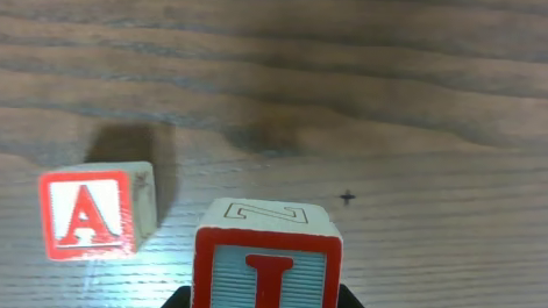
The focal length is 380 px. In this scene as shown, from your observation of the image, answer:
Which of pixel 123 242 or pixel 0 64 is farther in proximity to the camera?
pixel 0 64

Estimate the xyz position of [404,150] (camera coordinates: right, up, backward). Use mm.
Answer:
(53, 1, -156)

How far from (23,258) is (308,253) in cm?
13.8

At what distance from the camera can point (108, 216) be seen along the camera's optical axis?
122 millimetres

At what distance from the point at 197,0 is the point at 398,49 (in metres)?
0.081

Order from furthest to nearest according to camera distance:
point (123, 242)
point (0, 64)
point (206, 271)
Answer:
point (0, 64), point (123, 242), point (206, 271)

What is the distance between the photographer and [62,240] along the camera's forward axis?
0.399 feet

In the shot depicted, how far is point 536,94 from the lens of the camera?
157mm

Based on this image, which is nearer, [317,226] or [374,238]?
[317,226]

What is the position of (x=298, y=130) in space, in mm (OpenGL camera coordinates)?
(10, 9, -153)

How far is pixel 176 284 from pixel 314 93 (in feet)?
0.320

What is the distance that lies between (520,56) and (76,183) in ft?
0.570

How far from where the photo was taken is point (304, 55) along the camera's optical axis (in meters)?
0.152

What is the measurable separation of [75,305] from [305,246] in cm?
12.9

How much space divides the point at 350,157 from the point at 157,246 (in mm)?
88

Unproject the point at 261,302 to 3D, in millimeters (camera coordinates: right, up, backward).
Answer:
(-3, -30, -75)

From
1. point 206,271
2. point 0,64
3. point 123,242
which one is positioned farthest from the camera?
point 0,64

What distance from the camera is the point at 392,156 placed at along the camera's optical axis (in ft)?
0.512

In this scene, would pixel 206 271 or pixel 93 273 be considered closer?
pixel 206 271

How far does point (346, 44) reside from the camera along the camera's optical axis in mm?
152

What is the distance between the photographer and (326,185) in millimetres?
156

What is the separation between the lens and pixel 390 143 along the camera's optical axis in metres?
0.156

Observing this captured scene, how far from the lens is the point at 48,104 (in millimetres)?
148
